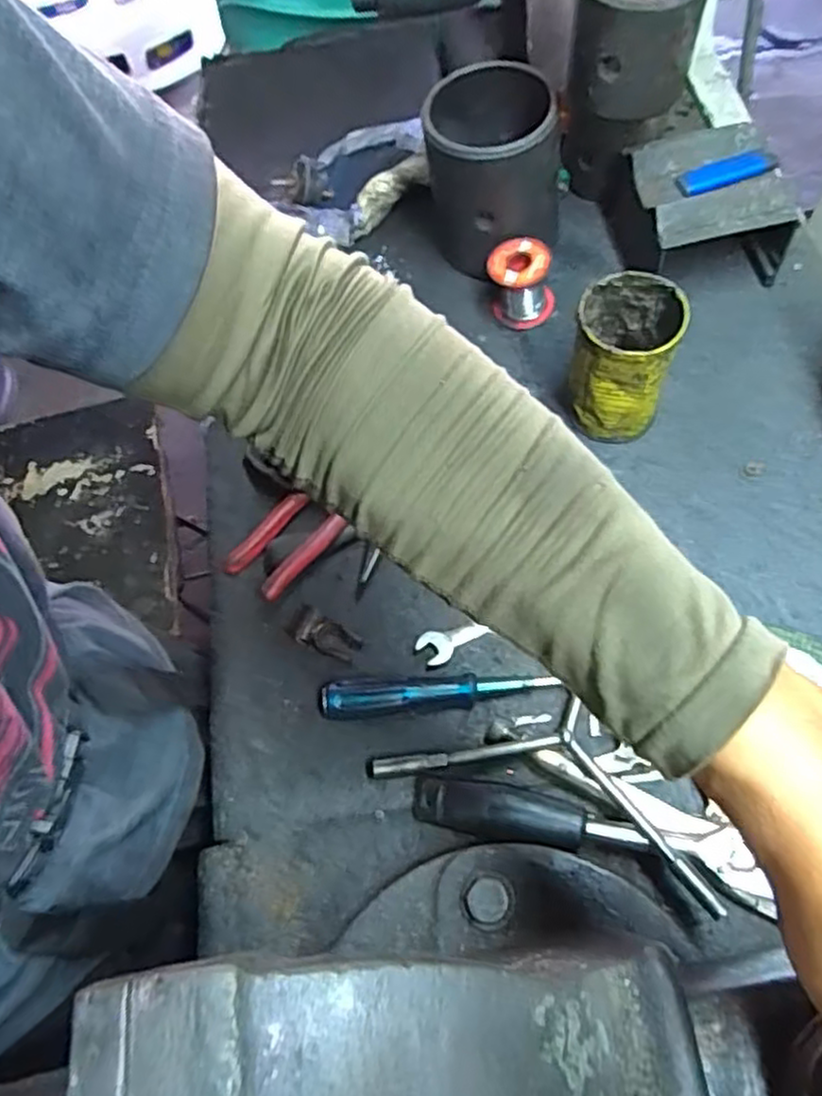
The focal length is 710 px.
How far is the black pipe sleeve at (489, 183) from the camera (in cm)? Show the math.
Edges: (455, 71), (484, 277)
Physical size ≈ 18.1 cm
Size in pixels = √((484 − 455)² + (277 − 71)²) = 208 px
Depth = focal length × physical size ÷ size in pixels = 710 × 18.1 ÷ 208 = 61.8 cm
